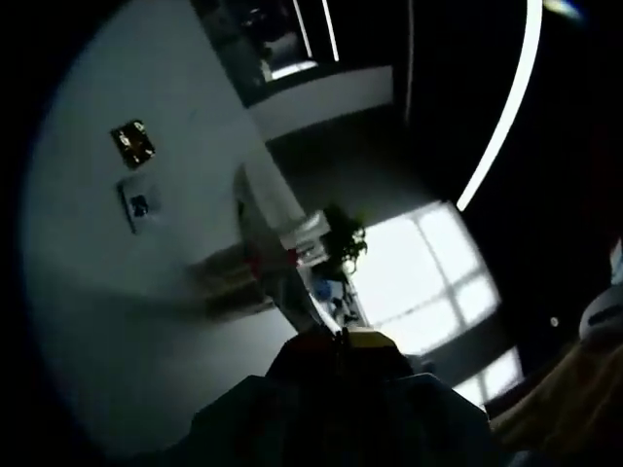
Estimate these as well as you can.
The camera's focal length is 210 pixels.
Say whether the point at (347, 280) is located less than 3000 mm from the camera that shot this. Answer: Yes
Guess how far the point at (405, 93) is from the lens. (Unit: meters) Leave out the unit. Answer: 2.289
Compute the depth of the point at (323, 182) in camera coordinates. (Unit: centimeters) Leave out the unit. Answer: 279.4
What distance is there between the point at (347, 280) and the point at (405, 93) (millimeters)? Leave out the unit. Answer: 2736
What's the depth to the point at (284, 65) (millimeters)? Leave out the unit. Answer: 2653
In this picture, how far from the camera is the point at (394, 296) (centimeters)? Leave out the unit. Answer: 222.8
